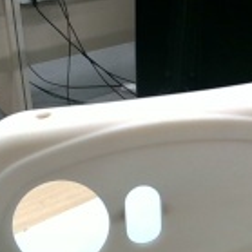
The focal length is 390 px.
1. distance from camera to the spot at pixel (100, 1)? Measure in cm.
176cm from the camera.
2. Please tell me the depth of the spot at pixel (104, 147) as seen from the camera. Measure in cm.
I'd estimate 7cm.
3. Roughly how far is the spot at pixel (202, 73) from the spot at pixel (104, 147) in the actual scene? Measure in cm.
It's about 147cm.
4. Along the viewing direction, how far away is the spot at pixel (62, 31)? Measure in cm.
170cm.
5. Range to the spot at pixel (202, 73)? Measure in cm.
I'd say 149cm.
